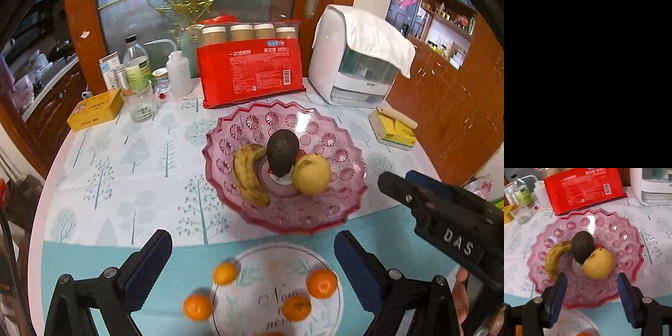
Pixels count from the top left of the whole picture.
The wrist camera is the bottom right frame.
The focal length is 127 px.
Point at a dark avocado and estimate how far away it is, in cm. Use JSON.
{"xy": [582, 247], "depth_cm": 30.0}
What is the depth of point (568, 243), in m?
0.340
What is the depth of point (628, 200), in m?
0.481
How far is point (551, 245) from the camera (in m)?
0.347
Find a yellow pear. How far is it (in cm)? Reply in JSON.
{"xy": [599, 263], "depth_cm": 26.0}
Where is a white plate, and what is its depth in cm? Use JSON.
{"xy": [589, 332], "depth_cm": 22.6}
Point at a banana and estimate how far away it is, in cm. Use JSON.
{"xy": [555, 259], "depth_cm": 29.5}
